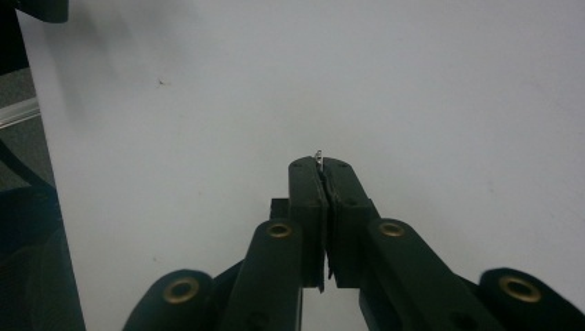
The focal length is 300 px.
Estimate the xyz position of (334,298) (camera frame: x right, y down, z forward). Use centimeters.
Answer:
(2.0, 6.4, 14.4)

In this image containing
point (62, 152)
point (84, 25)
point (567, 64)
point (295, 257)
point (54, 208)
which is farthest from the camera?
point (54, 208)

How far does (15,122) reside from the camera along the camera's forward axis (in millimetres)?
987

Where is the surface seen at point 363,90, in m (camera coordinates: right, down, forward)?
(0.052, -0.054, 0.216)

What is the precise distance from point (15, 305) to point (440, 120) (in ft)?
0.981

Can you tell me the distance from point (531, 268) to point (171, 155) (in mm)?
209

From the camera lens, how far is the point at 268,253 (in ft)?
0.212

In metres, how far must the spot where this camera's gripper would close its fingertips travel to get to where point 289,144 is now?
0.083

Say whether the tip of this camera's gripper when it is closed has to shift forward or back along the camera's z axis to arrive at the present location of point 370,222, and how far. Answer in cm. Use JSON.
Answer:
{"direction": "back", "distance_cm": 3.7}

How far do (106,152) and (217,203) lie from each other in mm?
85

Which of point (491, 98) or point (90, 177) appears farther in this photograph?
point (491, 98)

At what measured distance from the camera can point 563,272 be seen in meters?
0.147

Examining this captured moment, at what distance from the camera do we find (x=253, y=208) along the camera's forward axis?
17.0cm

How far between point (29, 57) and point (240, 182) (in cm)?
21.7

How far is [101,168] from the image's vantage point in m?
0.185

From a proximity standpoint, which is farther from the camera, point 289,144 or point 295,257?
point 289,144

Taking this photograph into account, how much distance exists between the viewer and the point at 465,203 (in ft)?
0.550

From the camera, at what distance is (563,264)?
14.9cm

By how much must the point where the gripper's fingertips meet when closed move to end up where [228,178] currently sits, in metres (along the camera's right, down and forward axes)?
(-0.047, 0.002, 0.068)

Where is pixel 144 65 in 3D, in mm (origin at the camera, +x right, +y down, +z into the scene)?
(-117, -79, 235)

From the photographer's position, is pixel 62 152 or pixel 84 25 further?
pixel 84 25

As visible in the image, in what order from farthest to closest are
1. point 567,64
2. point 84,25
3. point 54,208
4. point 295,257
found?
point 54,208 → point 84,25 → point 567,64 → point 295,257

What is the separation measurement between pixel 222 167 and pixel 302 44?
127 mm

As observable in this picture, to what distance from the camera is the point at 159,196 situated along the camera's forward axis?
17.5 cm

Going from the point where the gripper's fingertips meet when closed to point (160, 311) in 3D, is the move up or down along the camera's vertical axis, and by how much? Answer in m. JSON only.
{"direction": "down", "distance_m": 0.019}

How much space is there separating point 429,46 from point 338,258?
8.82 inches

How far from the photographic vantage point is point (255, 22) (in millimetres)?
262
